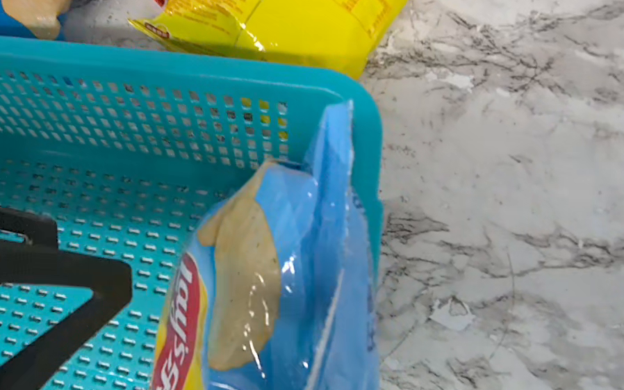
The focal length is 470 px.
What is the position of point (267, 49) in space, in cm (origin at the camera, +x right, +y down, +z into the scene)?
(-3.1, -8.9, 30.2)

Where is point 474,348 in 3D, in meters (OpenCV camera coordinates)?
(0.098, 0.089, 0.325)

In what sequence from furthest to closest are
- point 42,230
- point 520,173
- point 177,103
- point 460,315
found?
point 520,173
point 460,315
point 177,103
point 42,230

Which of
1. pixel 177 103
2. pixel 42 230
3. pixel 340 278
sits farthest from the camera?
pixel 177 103

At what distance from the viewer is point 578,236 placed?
34.3cm

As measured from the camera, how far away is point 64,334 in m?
0.14

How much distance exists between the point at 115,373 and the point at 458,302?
0.769 ft

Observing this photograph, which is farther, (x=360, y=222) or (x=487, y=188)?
(x=487, y=188)

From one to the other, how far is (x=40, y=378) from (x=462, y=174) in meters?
0.29

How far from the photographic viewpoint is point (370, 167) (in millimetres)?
237

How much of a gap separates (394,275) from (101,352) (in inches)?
8.27

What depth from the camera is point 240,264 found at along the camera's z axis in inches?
5.63

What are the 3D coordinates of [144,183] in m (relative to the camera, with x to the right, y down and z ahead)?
(-0.130, -0.008, 0.343)

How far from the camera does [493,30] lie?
377mm

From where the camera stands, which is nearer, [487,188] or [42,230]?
[42,230]

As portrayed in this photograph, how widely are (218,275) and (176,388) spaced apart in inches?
2.25

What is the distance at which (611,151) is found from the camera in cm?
35.7

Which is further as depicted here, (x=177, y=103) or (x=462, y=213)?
(x=462, y=213)

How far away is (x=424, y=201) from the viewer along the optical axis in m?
0.35

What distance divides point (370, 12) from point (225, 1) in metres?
0.10

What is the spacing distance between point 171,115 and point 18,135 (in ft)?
0.49

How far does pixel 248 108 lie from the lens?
0.27 meters

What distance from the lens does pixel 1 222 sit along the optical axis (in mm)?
180
